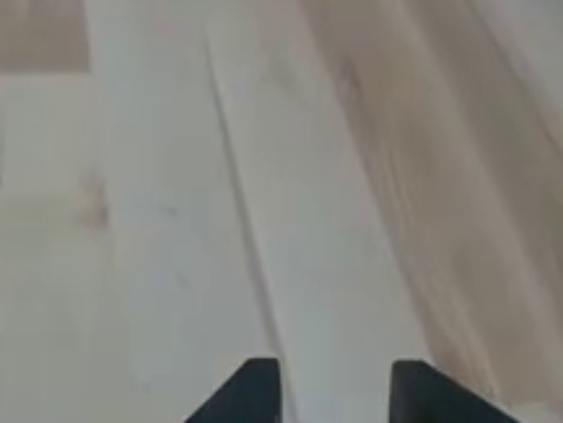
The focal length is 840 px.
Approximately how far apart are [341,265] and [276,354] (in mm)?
39

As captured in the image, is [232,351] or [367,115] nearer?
[232,351]

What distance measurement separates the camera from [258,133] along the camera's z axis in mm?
292

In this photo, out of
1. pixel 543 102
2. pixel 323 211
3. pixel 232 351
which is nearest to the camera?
pixel 232 351

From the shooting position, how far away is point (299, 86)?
12.29 inches

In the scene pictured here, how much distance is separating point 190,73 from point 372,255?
98 mm

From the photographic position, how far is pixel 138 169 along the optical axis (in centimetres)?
27.2

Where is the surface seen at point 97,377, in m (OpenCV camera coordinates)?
(-0.049, 0.044, 0.221)

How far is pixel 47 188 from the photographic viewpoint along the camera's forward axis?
261mm

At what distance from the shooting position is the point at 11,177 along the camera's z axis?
0.26 meters

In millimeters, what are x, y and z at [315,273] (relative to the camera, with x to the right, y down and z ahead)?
(10, 19, 257)

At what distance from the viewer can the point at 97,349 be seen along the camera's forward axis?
0.23m

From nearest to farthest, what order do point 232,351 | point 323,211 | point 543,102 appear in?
1. point 232,351
2. point 323,211
3. point 543,102

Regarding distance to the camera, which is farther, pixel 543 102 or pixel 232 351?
pixel 543 102

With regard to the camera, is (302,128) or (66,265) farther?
(302,128)

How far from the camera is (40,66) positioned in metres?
0.30

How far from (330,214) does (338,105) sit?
5.4 centimetres

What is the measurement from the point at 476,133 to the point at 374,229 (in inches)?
2.60

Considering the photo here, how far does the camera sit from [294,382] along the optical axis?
230 millimetres

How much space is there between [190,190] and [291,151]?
0.04m

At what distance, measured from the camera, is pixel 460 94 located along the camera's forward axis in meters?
0.32

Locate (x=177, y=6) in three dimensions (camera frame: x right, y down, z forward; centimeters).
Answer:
(-4.1, -8.0, 33.2)

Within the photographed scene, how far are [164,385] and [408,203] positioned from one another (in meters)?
0.11
